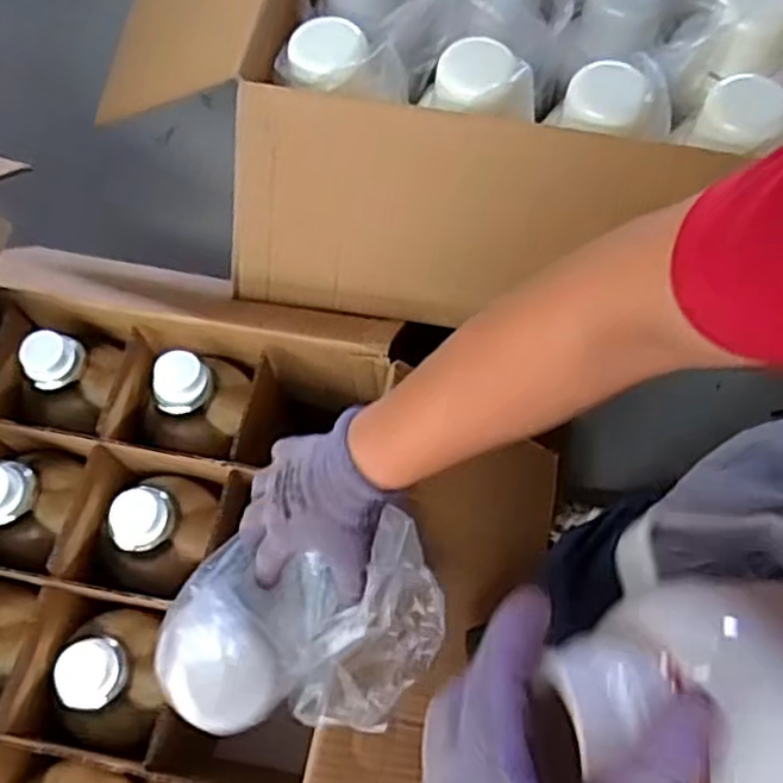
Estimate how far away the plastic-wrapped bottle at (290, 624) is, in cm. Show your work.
Edges: (161, 624), (446, 623)
Physical span ≈ 20.5 cm
Apparent span = √((446 - 161)² + (624 - 623)²) = 285 px
Focal length ≈ 800 px
Distance = focal length · physical span / apparent span = 800 · 20.5 / 285 = 57.5 cm
